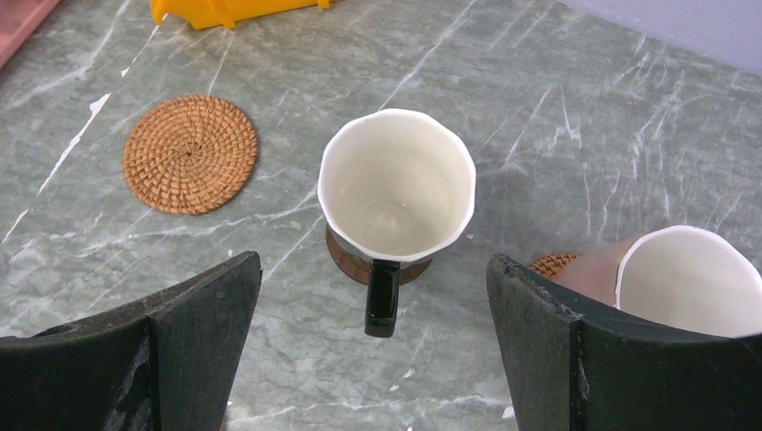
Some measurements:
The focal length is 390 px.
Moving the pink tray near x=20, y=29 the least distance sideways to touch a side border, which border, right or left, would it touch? Left
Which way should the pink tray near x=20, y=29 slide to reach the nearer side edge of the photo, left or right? Left
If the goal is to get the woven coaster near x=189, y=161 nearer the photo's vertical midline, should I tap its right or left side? Left
